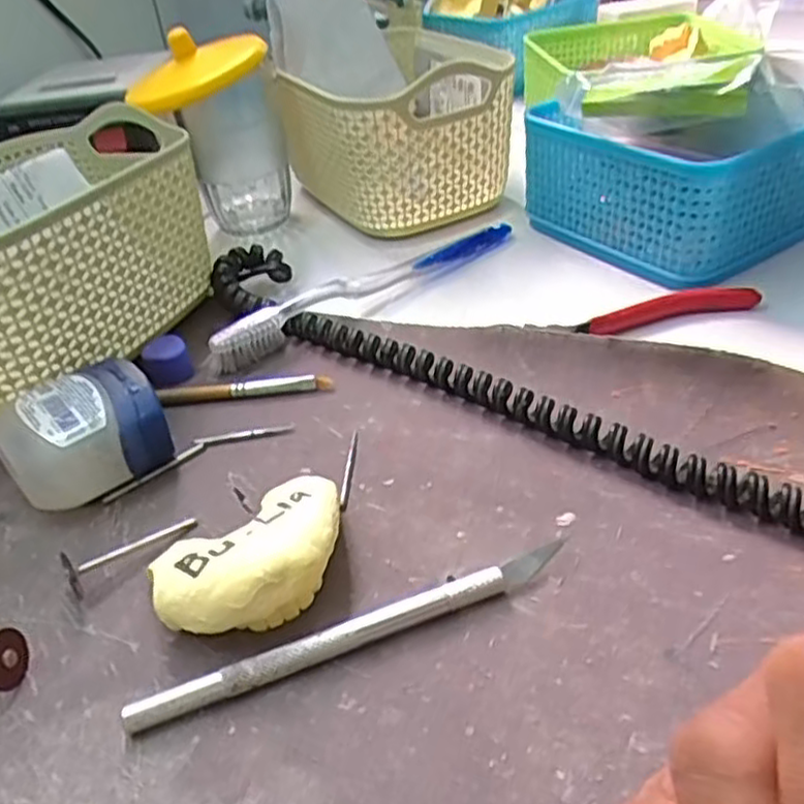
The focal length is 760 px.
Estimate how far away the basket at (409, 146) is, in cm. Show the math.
Opposite edges: (277, 99), (513, 99)
Actual size parallel to the image plane ≈ 15.0 cm
Size in pixels = 513 − 277 = 236 px
Depth = focal length × actual size ÷ size in pixels = 760 × 15.0 ÷ 236 = 48.3 cm
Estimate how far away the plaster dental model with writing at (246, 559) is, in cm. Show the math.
Opposite edges: (156, 616), (340, 514)
Actual size parallel to the image plane ≈ 6.6 cm
Size in pixels = √((340 − 156)² + (616 − 514)²) = 210 px
Depth = focal length × actual size ÷ size in pixels = 760 × 6.6 ÷ 210 = 23.9 cm
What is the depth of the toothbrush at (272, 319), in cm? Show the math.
Opposite edges: (209, 361), (505, 223)
Actual size parallel to the image plane ≈ 16.8 cm
Size in pixels = √((505 − 209)² + (361 − 223)²) = 327 px
Depth = focal length × actual size ÷ size in pixels = 760 × 16.8 ÷ 327 = 39.0 cm
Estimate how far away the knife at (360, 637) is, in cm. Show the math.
Opposite edges: (123, 723), (550, 559)
Actual size parallel to the image plane ≈ 13.6 cm
Size in pixels = √((550 − 123)² + (723 − 559)²) = 457 px
Depth = focal length × actual size ÷ size in pixels = 760 × 13.6 ÷ 457 = 22.6 cm
